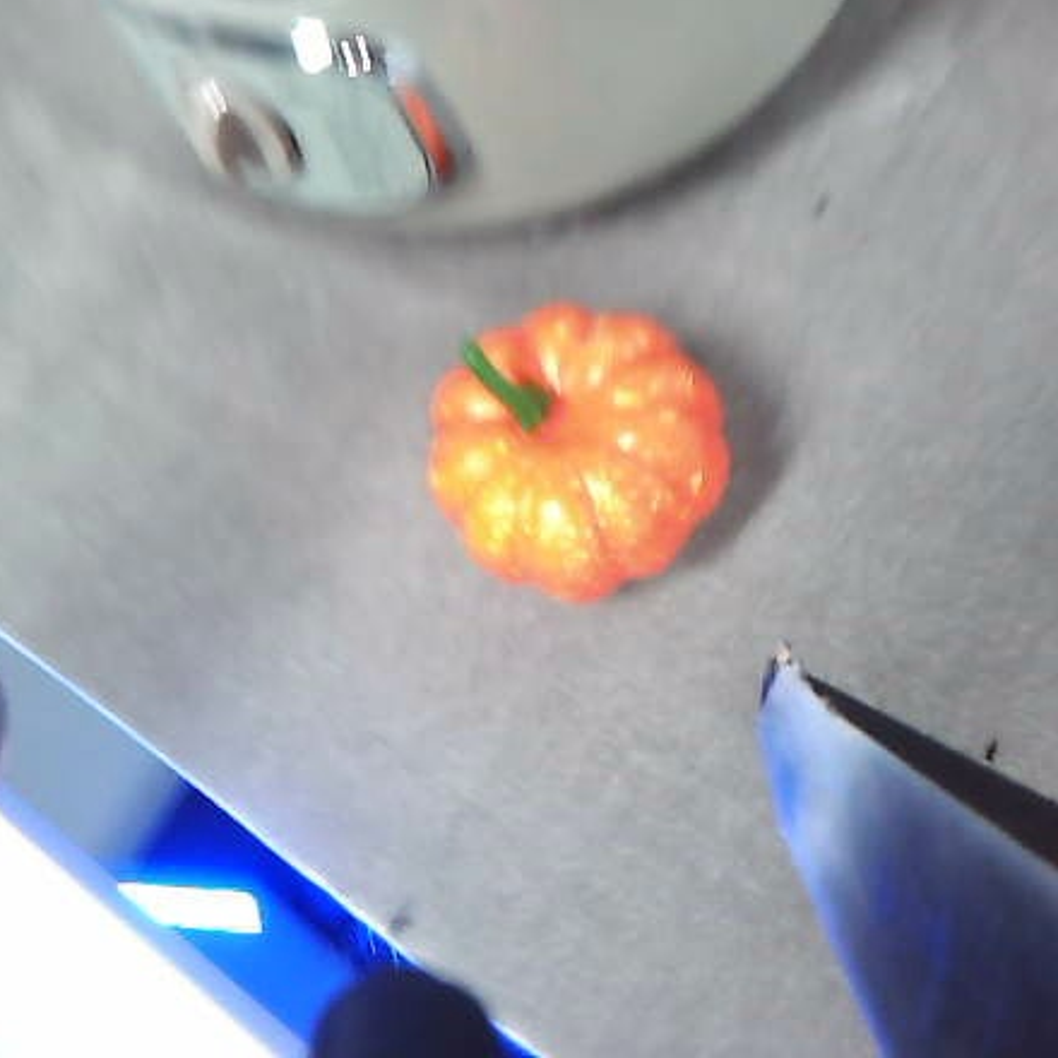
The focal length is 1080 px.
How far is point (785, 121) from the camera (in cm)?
35.0
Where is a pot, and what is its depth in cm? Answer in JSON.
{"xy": [513, 37], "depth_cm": 26.5}
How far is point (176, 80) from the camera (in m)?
0.305
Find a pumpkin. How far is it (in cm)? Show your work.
Position in the image: (583, 448)
Edges: (472, 555), (679, 348)
Apparent size = √((679 - 472)² + (555 - 348)²) = 293 px
Physical size ≈ 8.2 cm
Depth = focal length × physical size / apparent size = 1080 × 8.2 / 293 = 30.2 cm
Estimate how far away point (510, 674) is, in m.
0.323
